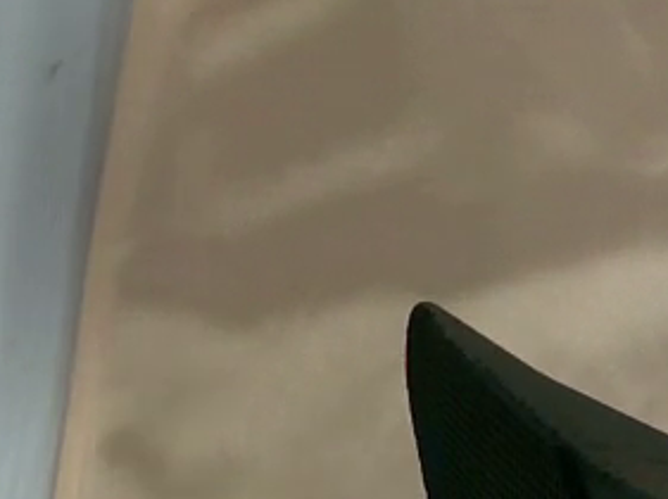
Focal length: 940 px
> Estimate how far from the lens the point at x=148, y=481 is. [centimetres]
24.8 centimetres.
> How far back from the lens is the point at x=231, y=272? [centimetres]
25.3 centimetres.
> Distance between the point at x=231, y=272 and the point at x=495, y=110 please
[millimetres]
89 millimetres.
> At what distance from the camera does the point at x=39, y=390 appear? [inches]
9.4 inches.
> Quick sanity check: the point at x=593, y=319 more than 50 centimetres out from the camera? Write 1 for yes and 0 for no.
0
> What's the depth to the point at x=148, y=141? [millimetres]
245 millimetres.
